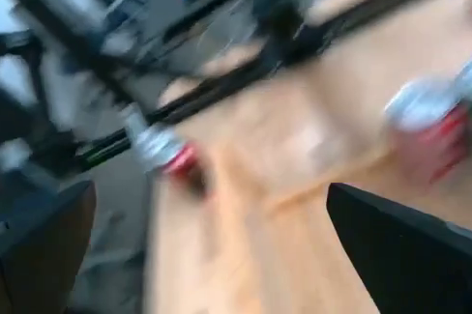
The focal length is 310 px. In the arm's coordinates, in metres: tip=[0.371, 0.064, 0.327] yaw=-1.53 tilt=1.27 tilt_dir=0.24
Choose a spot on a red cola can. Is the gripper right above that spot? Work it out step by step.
Red cola can: pixel (426, 109)
Where the gripper would land: below the picture
Offset right in the picture ≈ 0.135 m
Offset up in the picture ≈ 0.175 m
Picture right, in the arm's axes = (cos(yaw), sin(yaw)) = (cos(-1.53), sin(-1.53)) = (0.041, -0.999)
Picture up, in the arm's axes = (-sin(yaw), cos(yaw)) = (0.999, 0.041)
Move = offset right × picture right + offset up × picture up = 0.135 × (0.041, -0.999) + 0.175 × (0.999, 0.041) = (0.180, -0.128) m
New position = tip + move = (0.371, 0.064) + (0.180, -0.128) = (0.551, -0.064) m
Length of the move = √(0.180² + (-0.128)²) = 0.221 m
Lined up (within 0.02 m)? 0.221 ≥ 0.02, so no
